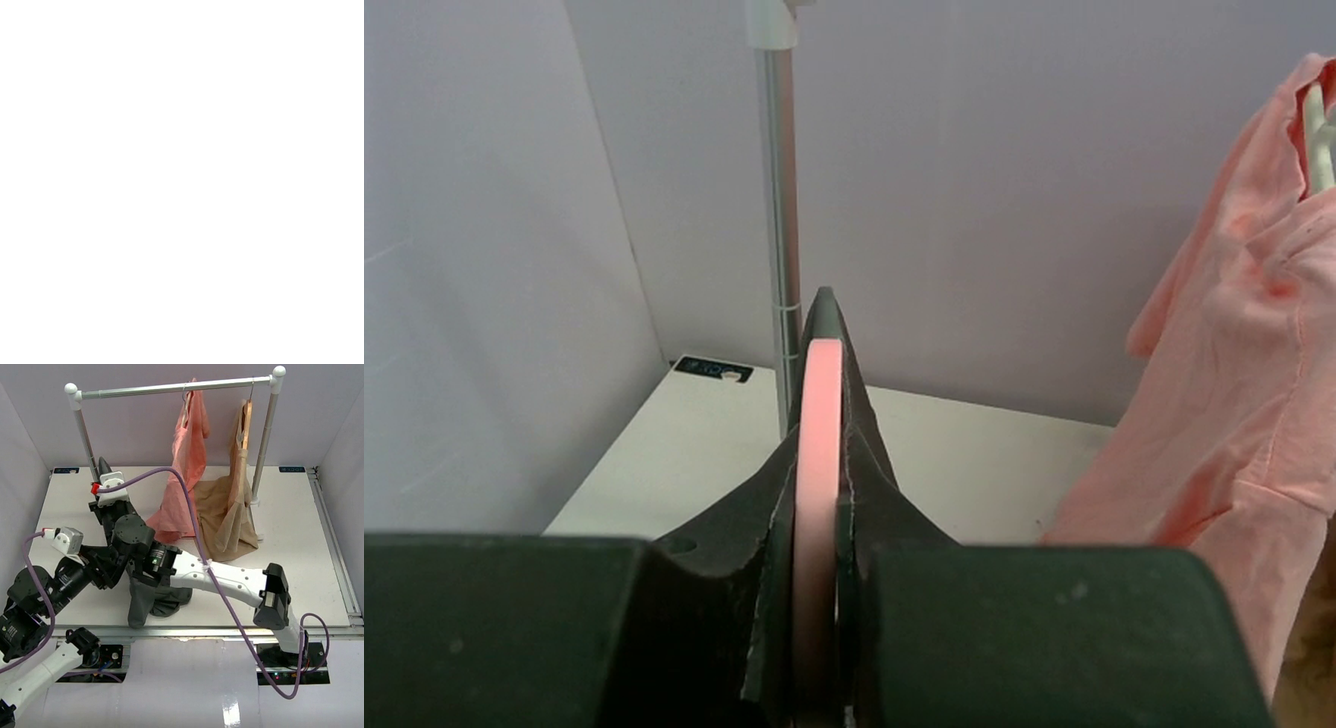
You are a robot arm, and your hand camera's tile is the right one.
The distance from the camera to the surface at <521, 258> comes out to five hundred eighty millimetres.
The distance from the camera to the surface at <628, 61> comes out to six hundred four millimetres.
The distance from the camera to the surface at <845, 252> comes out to six hundred ninety-three millimetres.
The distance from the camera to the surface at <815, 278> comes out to seven hundred twenty-six millimetres.
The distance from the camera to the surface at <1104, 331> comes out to six hundred eighty-three millimetres.
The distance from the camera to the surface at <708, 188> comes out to six hundred seventy-nine millimetres.
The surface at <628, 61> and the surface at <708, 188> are one hundred forty-seven millimetres apart.
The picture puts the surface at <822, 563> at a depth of ninety-four millimetres.
